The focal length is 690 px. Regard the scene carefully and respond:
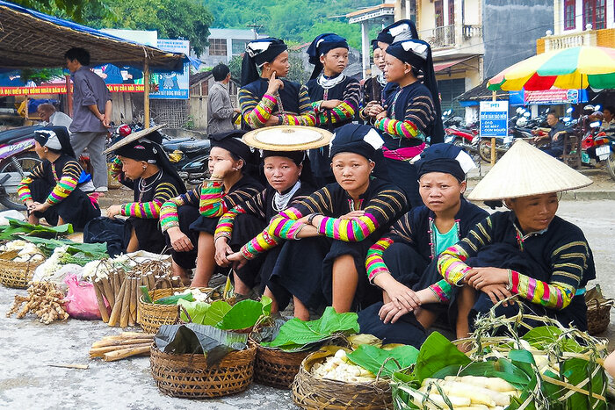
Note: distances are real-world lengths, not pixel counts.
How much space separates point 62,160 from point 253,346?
15.3 ft

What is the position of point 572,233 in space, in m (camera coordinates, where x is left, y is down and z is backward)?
(-1.20, 0.13, -3.15)

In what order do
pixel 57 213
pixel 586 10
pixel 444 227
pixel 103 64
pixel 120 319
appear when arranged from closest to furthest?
pixel 444 227, pixel 120 319, pixel 57 213, pixel 103 64, pixel 586 10

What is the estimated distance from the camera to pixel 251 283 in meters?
4.76

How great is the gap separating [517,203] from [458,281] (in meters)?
0.46

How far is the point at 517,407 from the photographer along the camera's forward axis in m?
2.22

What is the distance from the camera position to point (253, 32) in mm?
52906

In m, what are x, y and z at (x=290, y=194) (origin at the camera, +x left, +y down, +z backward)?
(0.11, -0.07, -4.63)

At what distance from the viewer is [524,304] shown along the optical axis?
3059mm

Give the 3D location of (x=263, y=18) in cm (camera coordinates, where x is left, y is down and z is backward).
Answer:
(471, -1977, -7375)

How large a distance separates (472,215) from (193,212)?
7.83ft

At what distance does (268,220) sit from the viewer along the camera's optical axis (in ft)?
15.8

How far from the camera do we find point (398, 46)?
4871 millimetres

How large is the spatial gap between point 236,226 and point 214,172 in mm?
447

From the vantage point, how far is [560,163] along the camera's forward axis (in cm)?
324

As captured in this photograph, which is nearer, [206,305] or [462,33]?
[206,305]

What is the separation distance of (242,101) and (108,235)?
6.31 ft

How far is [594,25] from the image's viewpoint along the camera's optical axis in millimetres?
24094

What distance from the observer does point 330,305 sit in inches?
166

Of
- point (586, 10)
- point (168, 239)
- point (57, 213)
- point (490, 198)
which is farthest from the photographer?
point (586, 10)

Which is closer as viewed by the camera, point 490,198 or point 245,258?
point 490,198

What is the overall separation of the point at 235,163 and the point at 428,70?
1566mm

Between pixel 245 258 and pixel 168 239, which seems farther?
pixel 168 239
